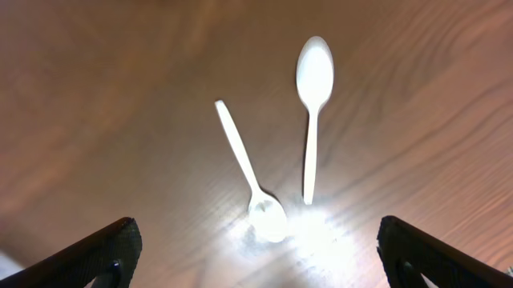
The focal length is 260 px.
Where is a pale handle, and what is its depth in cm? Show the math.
Position in the image: (228, 125)
Opposite edges: (219, 100), (255, 192)
Span in the image = sqrt((255 - 219)^2 + (192 - 100)^2) = 99 px
True span: about 10.7 cm
Distance = focal length * true span / span in the image = 260 * 10.7 / 99 = 28.1 cm
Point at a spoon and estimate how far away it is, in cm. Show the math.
Position in the image: (314, 72)
Opposite edges: (304, 200), (318, 37)
Span in the image = sqrt((318 - 304)^2 + (200 - 37)^2) = 164 px
True span: about 17.3 cm
Distance = focal length * true span / span in the image = 260 * 17.3 / 164 = 27.4 cm
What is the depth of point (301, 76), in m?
0.26
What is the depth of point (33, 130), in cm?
25.9
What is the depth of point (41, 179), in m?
0.27
